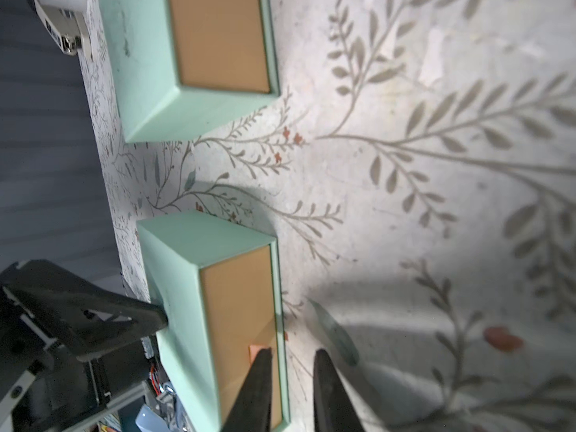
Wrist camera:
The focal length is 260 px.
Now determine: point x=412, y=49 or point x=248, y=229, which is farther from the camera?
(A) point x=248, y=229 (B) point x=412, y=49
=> (A) point x=248, y=229
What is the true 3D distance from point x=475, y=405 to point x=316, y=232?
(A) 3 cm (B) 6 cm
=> (B) 6 cm
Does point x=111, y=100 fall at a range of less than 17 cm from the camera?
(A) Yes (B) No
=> (B) No
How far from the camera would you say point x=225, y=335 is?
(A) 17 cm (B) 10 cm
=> (B) 10 cm
